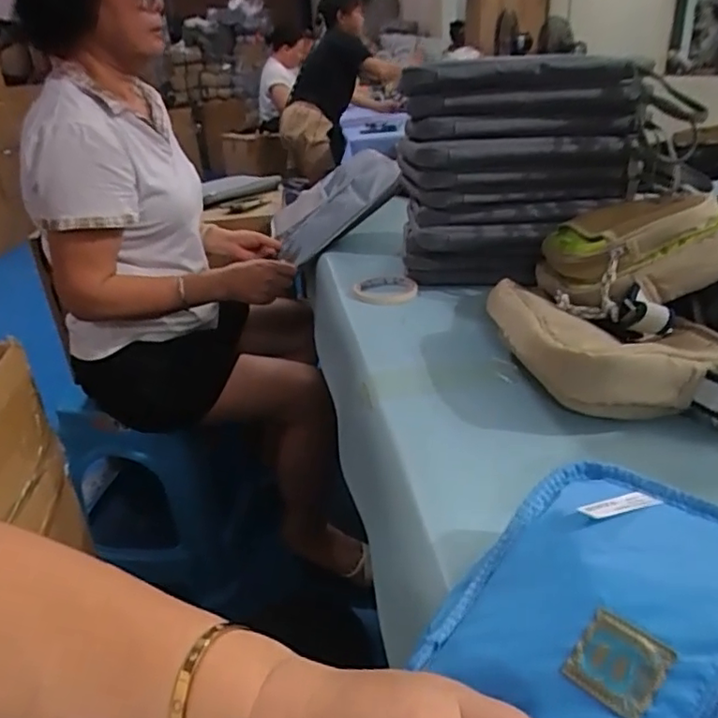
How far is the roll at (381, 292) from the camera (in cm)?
82.7
